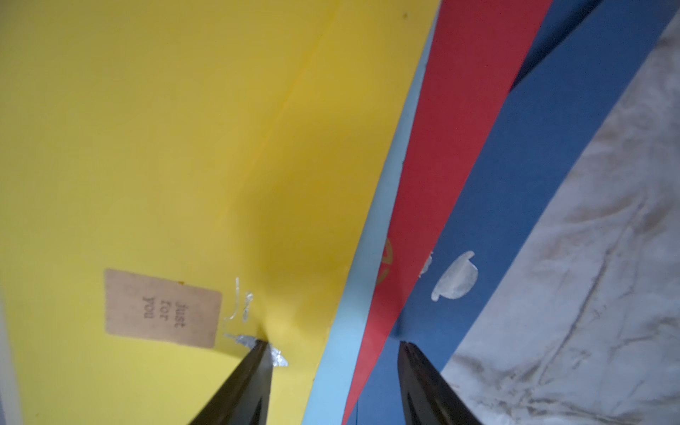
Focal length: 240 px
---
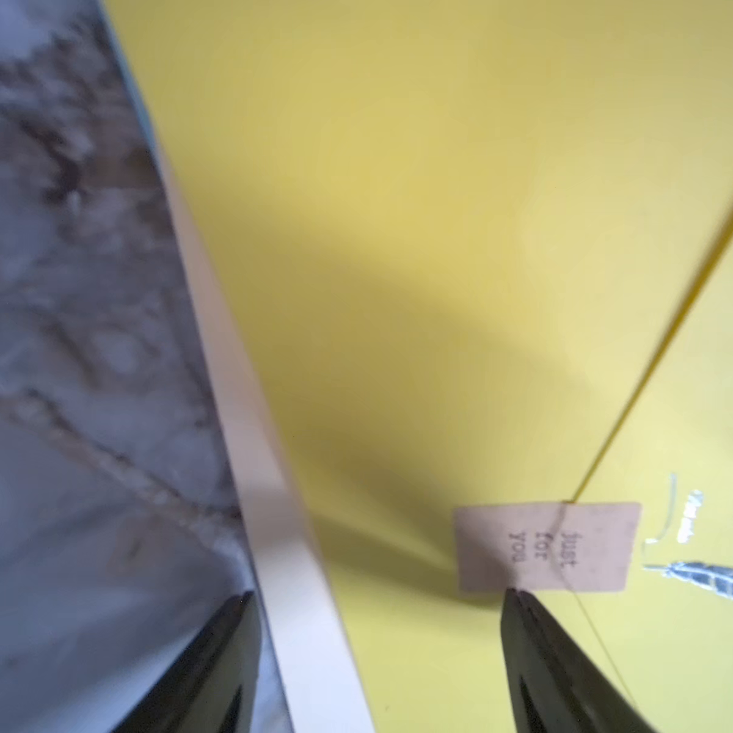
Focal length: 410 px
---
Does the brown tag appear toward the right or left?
right
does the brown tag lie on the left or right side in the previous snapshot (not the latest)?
left
